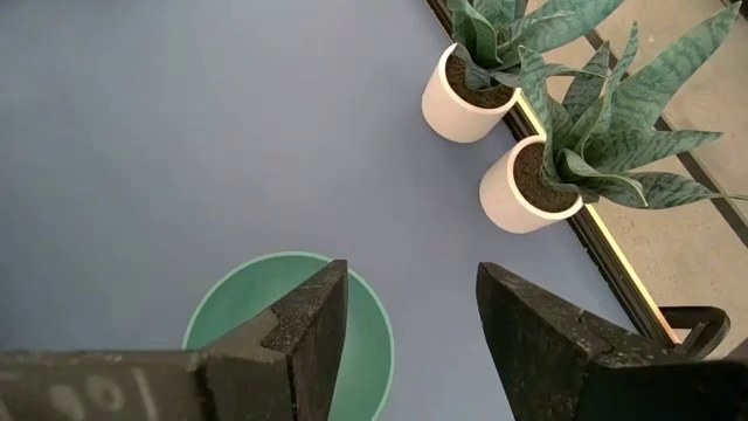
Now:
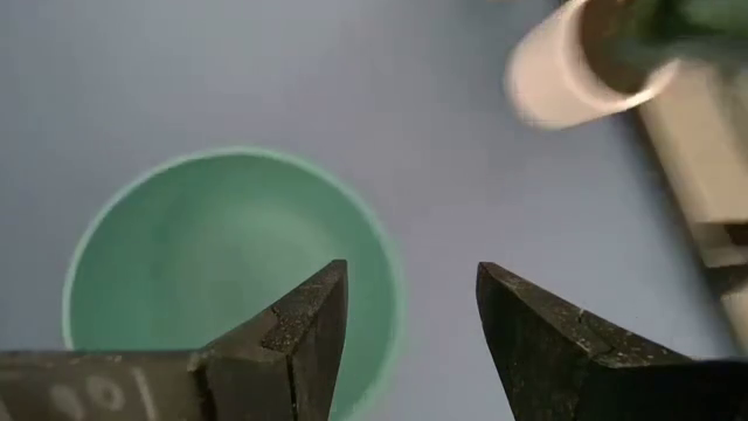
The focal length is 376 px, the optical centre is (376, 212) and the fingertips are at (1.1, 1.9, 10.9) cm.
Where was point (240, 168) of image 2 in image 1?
[291, 265]
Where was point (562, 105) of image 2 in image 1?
[519, 216]
